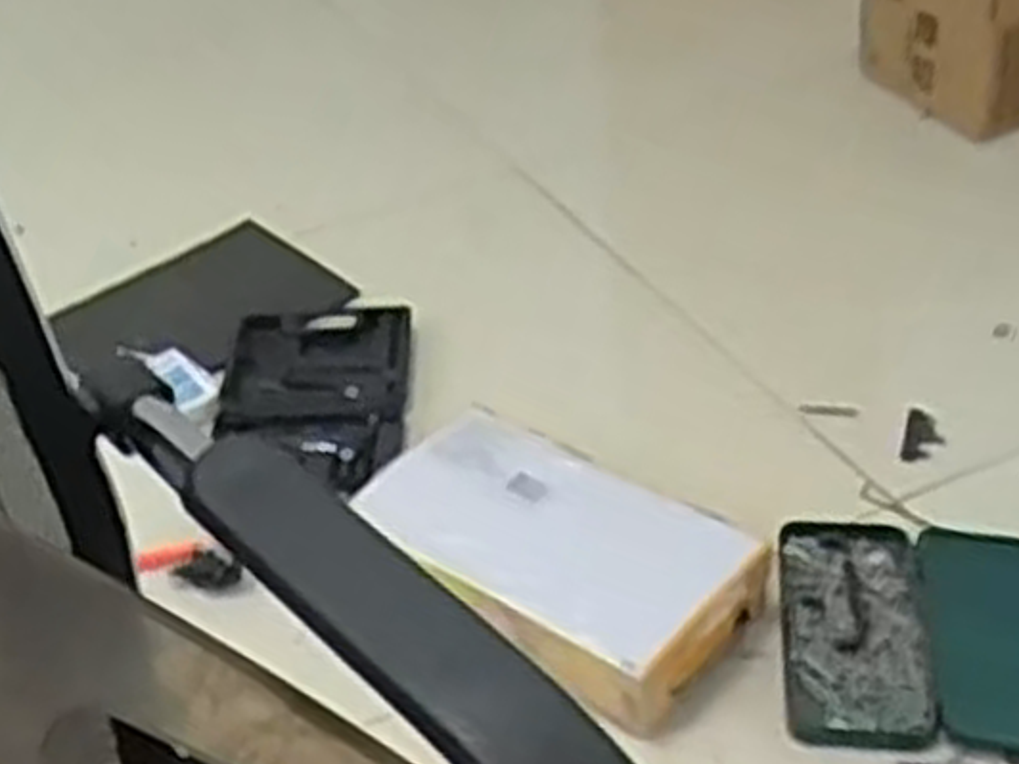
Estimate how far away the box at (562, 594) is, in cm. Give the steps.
Edge pixels: (442, 426), (717, 661)
Physical span ≈ 32.9 cm
Apparent span = sqrt((717 - 442)^2 + (661 - 426)^2) = 362 px
Focal length ≈ 1530 px
Distance = focal length * physical span / apparent span = 1530 * 32.9 / 362 = 139.1 cm
